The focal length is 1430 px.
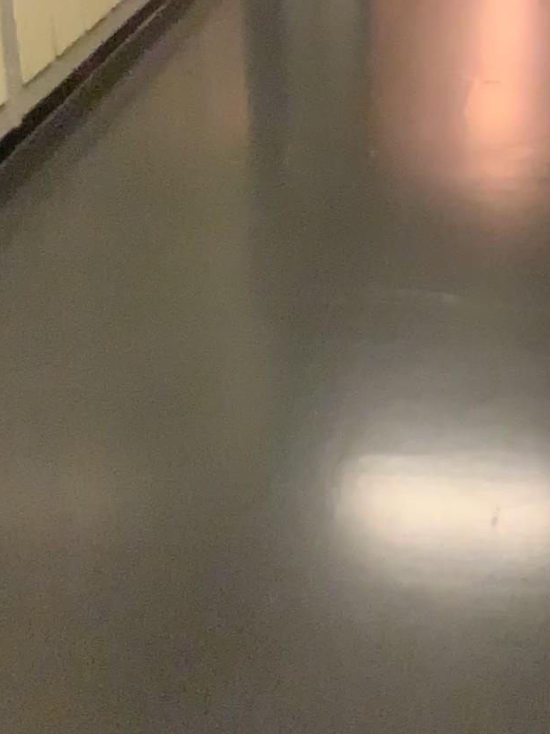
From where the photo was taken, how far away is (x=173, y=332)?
10.1 ft

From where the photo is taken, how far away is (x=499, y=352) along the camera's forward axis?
2.94m

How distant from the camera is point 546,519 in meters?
2.42

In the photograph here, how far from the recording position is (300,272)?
3324 millimetres

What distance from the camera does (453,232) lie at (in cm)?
349

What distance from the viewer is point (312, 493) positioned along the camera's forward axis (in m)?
2.53

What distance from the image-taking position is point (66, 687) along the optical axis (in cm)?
211

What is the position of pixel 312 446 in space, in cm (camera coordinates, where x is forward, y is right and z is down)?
(266, 7, 14)

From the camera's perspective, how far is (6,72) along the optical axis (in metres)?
3.97

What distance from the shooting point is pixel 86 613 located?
226 cm
